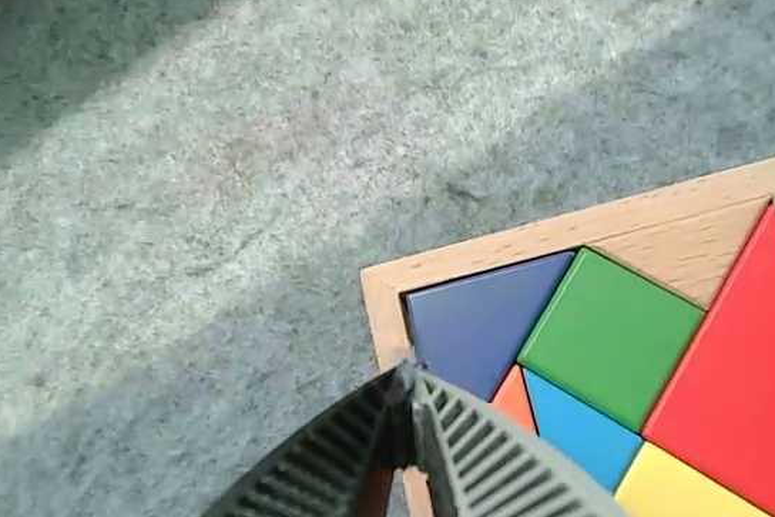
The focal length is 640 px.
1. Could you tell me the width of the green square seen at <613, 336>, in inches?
Just about 1.3 inches.
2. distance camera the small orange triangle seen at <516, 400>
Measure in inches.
I'd say 6.5 inches.
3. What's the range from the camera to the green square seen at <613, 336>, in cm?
Somewhere near 16.3 centimeters.
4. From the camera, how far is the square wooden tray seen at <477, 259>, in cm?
It's about 17.4 centimeters away.
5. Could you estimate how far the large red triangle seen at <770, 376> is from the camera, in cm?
Maybe 15.6 centimeters.
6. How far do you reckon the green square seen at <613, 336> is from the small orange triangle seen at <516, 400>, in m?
About 0.030 meters.
